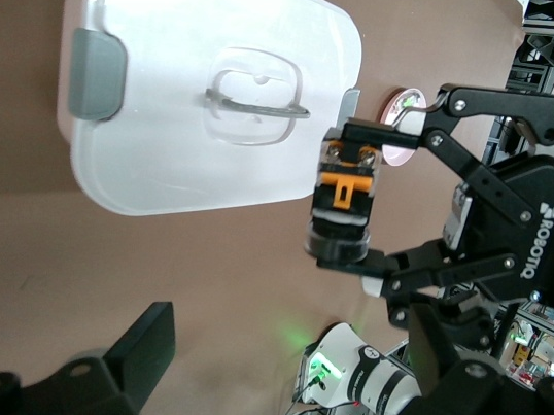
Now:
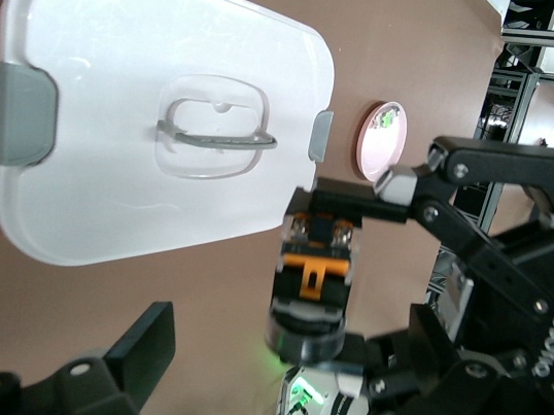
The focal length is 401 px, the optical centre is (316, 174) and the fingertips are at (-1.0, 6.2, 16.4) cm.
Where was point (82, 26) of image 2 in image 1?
out of view
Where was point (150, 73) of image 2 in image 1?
[202, 45]
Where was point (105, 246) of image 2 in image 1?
[160, 200]
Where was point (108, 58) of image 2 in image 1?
[169, 29]
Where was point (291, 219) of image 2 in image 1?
[327, 146]
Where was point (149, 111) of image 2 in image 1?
[200, 79]
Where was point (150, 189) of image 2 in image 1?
[199, 151]
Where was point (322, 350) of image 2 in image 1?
[350, 253]
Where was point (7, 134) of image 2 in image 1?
[86, 92]
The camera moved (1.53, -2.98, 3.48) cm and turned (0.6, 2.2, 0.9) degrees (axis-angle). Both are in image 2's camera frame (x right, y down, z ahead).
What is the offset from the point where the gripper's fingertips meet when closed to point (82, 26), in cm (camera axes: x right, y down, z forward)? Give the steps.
In image 1: out of view, so can't triangulate
Estimated depth ≈ 26.7 cm
Right of the camera ≈ -15.8 cm
Down from the camera ≈ -10.0 cm
Offset = (right, down, depth) - fingertips = (-15.8, -10.0, 26.7) - (-1.0, 6.2, 16.4) = (-14.8, -16.2, 10.3) cm
Between the fingers? no
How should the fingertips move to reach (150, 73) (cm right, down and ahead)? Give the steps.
In image 1: (202, 45)
Lens distortion: small
Without the rotation = (202, 45) rotated by (-0.6, -2.2, -0.9) degrees = (184, 50)
Parallax in x = 184 - 150 = 34 px
Pixels from centre = 184 - 316 = -132 px
Depth = (focal length × move right - pixels from centre × move ahead) / parallax = (401 × 1.53 - (-132) × 3.48) / 34 = (613.53 - (-459.36)) / 34 = 1072.89 / 34 = 31.6 cm
Right of the camera = (x - centre x) × depth / focal length = (150 - 316) × 31.6 / 401 = -13.1 cm
Down from the camera = (y - centre y) × depth / focal length = (73 - 174) × 31.6 / 401 = -8.0 cm
Offset = (right, down, depth) - fingertips = (-13.1, -8.0, 31.6) - (-1.0, 6.2, 16.4) = (-12.1, -14.2, 15.2) cm
Between the fingers? no
